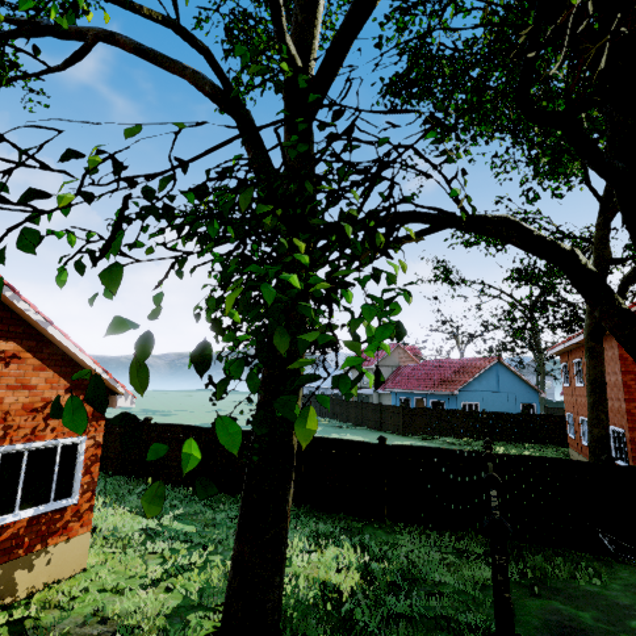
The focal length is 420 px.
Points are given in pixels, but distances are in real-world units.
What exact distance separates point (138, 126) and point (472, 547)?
1335 centimetres

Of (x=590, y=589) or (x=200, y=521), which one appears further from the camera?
(x=200, y=521)

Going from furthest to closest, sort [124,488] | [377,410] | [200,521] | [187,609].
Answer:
[377,410] → [124,488] → [200,521] → [187,609]

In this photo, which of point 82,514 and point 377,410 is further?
point 377,410

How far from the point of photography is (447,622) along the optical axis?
818 cm

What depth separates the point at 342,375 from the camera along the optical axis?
6.49 ft

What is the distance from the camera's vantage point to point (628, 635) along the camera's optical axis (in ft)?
27.5

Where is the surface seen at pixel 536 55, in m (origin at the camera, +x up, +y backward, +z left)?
(1.86, -2.93, -1.54)

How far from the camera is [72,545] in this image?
30.5ft

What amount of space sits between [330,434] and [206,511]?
74.5 ft

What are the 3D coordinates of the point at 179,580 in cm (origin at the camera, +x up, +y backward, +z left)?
(-553, -925, 298)

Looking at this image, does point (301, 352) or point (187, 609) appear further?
point (187, 609)

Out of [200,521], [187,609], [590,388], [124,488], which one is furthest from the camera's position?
[124,488]

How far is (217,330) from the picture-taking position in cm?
220

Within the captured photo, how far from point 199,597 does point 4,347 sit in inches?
246

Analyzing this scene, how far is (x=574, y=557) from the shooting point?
11390 mm

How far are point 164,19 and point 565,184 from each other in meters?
11.9

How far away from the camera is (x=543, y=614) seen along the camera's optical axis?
29.3ft

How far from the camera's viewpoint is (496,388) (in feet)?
133

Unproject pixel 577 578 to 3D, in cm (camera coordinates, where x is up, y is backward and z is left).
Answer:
(-599, -1064, -598)

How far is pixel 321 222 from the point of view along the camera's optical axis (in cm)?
249

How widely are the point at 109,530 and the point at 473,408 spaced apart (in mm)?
33501

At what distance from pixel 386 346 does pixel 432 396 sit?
40.9 metres
